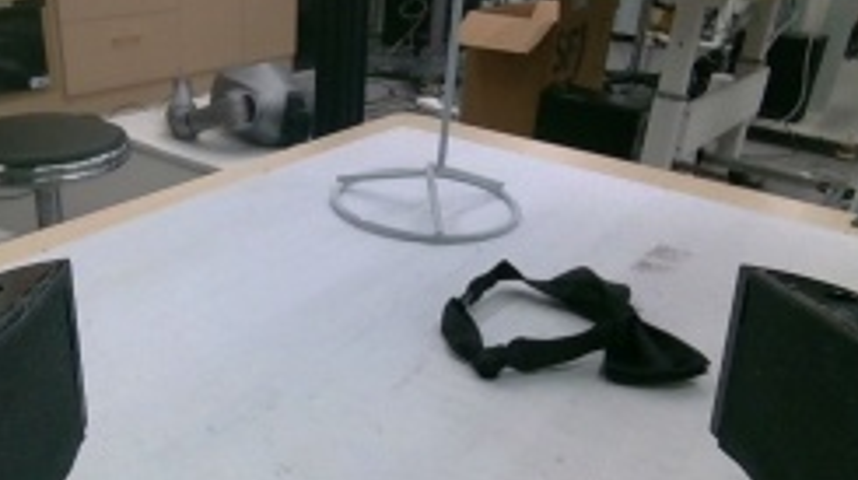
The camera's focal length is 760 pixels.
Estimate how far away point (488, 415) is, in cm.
33.3
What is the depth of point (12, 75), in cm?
273.7
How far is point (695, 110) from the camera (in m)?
2.060
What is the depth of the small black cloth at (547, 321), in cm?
38.0
